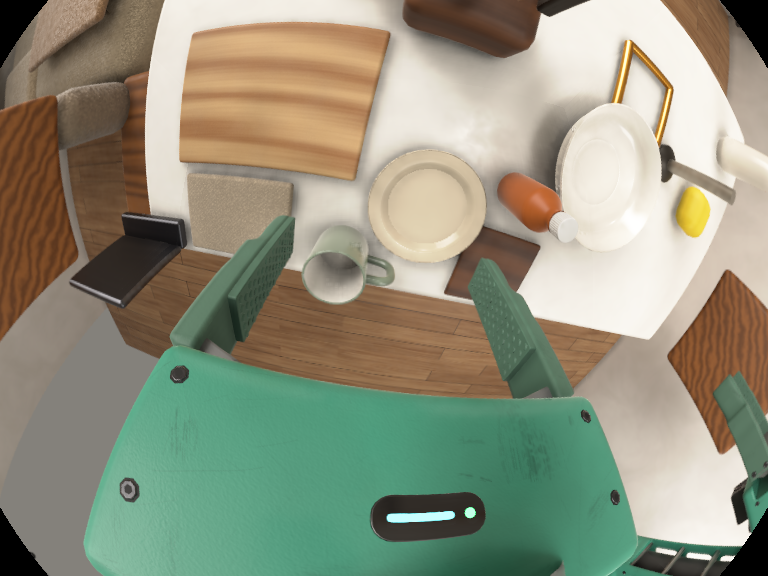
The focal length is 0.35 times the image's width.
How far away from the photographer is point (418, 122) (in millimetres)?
263

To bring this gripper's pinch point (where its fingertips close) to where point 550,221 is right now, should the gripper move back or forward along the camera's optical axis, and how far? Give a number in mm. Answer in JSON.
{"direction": "forward", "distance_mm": 67}

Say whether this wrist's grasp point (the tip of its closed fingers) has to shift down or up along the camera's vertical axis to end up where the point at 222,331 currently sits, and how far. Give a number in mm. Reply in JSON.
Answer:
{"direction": "down", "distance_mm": 33}

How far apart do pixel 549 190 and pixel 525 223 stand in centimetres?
4.5

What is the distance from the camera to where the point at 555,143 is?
262mm

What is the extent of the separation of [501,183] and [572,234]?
124mm

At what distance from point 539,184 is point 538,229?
50mm

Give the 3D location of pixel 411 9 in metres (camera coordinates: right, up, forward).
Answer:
(0.024, 0.248, 0.143)

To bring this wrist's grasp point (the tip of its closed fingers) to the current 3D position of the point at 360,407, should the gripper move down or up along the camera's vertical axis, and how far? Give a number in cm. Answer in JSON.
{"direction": "down", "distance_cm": 4.0}

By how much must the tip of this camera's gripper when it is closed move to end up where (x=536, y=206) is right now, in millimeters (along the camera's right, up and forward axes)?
(151, 63, 84)

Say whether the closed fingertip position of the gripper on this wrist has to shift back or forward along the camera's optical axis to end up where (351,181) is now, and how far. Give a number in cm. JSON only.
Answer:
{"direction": "forward", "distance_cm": 16.1}

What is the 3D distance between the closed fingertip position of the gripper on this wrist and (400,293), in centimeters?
118.7

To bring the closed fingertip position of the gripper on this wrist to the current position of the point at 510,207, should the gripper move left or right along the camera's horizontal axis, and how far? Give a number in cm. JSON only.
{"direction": "right", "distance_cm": 14.4}

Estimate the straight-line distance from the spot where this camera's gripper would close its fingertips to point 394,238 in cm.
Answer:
20.0

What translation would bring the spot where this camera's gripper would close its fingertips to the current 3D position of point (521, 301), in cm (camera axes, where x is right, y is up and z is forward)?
(6.3, -2.5, -3.1)

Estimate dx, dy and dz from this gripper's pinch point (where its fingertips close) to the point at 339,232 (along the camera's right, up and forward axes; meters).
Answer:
(-0.056, 0.049, 0.171)

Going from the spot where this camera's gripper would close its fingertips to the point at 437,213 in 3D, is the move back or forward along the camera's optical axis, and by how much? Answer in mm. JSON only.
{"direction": "forward", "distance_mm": 180}

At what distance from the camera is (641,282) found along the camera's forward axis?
1.262 ft

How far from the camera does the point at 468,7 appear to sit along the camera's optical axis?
0.128 m

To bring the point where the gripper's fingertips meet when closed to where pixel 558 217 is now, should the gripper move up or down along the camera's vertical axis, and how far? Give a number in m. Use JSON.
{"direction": "up", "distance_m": 0.046}
